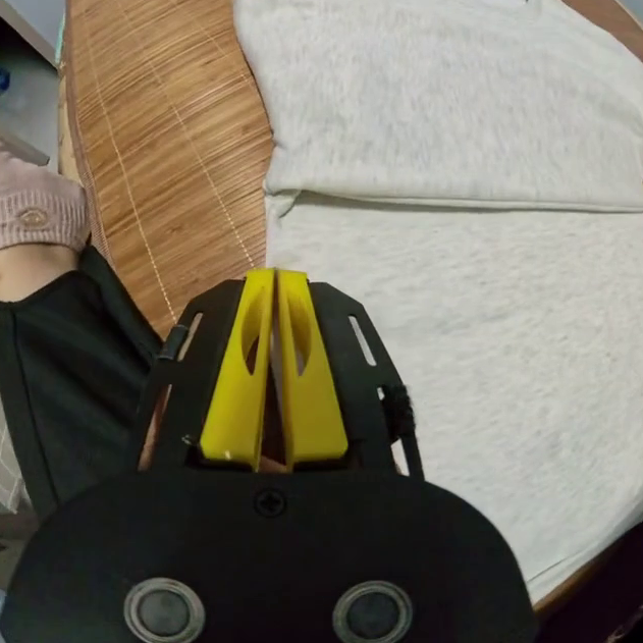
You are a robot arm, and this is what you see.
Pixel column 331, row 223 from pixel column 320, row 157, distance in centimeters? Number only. 5
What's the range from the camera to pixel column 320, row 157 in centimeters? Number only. 19
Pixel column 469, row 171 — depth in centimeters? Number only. 21
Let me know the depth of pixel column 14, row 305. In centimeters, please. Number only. 14
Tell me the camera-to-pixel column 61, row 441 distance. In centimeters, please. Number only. 13
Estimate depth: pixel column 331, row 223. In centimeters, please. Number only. 21
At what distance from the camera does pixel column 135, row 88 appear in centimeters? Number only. 22
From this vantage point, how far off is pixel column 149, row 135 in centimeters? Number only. 22
